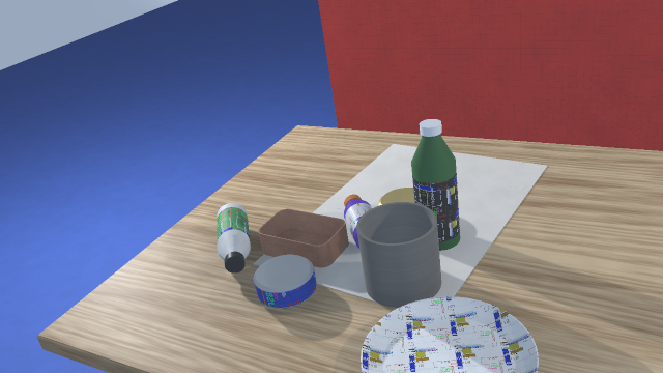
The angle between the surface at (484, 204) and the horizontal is 0°.
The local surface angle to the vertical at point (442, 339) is 90°.
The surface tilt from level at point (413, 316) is 25°.
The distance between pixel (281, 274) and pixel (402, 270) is 17.6 cm.
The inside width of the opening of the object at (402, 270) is 9.7 cm.
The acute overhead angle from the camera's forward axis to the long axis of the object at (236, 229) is 5°.
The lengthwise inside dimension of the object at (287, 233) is 12.3 cm.
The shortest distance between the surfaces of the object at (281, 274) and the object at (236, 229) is 3.6 cm.
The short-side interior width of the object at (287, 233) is 7.4 cm.
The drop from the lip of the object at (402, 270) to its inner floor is 9.3 cm.
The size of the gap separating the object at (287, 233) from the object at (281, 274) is 2.0 cm.
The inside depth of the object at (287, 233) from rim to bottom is 3.7 cm.
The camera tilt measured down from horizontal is 28°.
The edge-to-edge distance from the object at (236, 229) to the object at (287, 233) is 1.6 cm.
